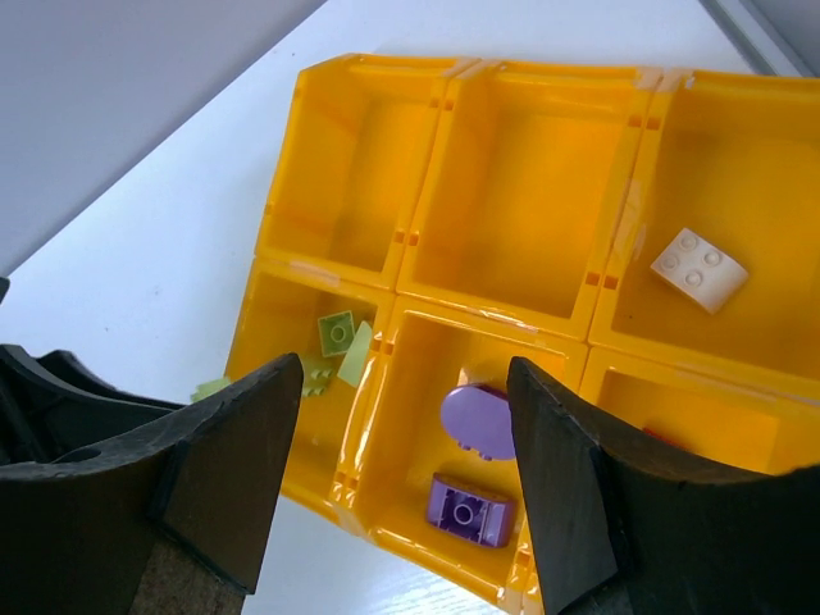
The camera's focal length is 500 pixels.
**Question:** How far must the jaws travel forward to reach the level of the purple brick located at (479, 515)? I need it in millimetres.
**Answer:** 26 mm

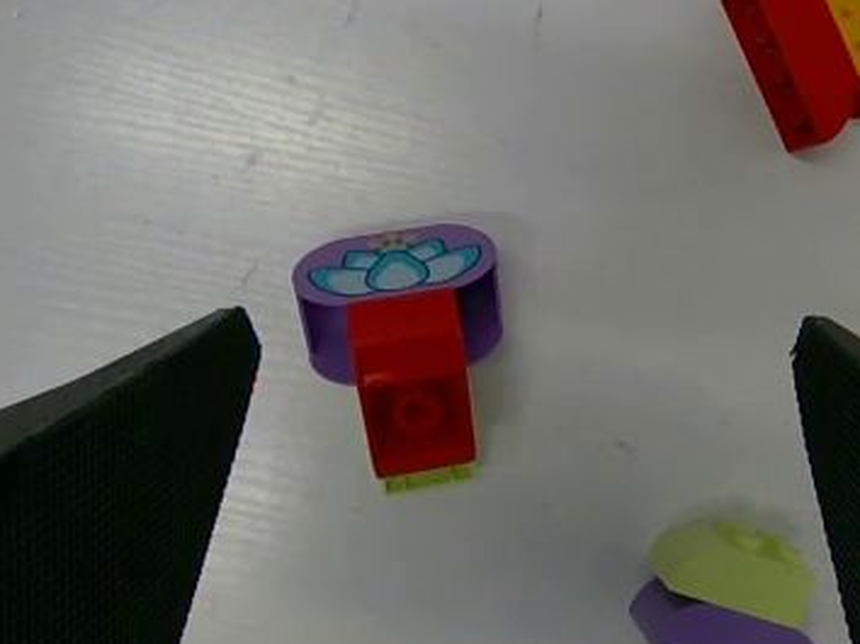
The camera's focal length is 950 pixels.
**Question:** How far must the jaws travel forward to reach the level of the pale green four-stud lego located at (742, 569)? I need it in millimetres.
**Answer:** 29 mm

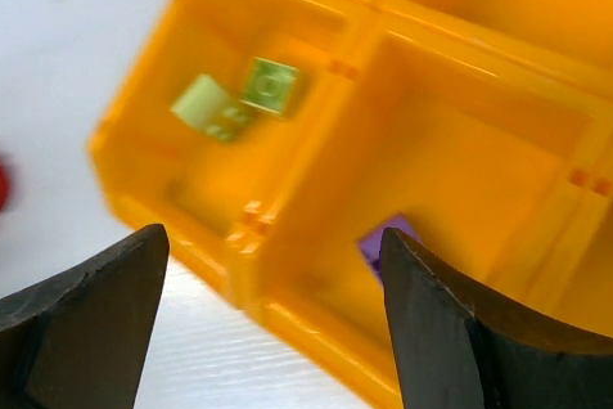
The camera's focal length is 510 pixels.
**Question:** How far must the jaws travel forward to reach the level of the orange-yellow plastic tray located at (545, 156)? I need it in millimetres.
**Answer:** 106 mm

